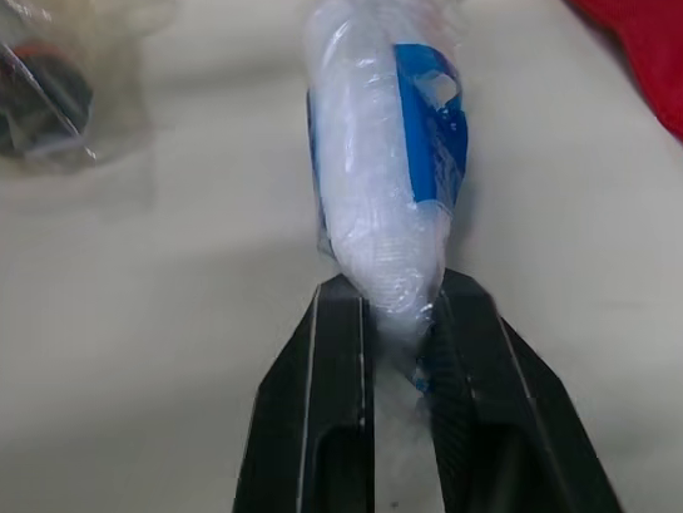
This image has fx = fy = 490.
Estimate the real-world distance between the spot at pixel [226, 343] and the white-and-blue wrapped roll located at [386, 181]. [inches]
2.0 inches

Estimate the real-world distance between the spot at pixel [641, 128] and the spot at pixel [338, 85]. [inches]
3.8 inches

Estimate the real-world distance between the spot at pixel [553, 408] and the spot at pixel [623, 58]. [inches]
5.4 inches

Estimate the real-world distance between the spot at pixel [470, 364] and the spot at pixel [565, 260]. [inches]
2.7 inches

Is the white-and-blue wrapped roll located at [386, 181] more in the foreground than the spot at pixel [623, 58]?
yep

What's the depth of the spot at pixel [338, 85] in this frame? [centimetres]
10.1 centimetres

